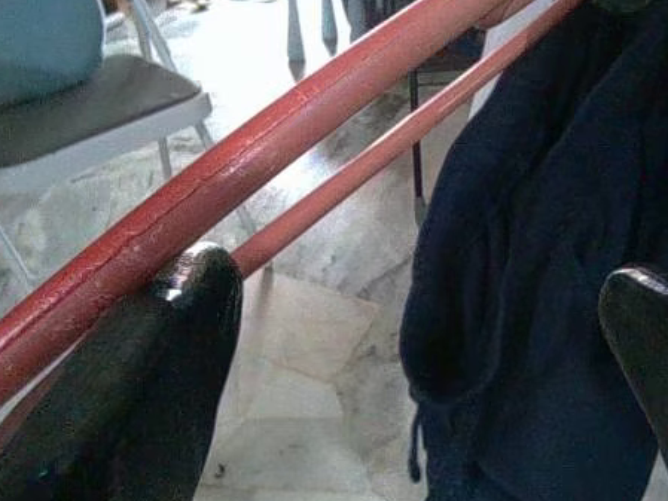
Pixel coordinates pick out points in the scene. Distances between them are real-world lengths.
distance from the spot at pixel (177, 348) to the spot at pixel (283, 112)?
35 millimeters
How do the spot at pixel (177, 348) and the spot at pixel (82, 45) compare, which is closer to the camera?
The spot at pixel (177, 348)
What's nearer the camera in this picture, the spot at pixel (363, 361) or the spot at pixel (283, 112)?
The spot at pixel (283, 112)
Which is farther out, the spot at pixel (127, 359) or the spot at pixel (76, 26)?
The spot at pixel (76, 26)
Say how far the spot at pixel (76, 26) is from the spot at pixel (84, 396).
1165 millimeters
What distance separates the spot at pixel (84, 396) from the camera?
64 millimeters
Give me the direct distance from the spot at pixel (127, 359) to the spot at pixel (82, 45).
1158 millimeters
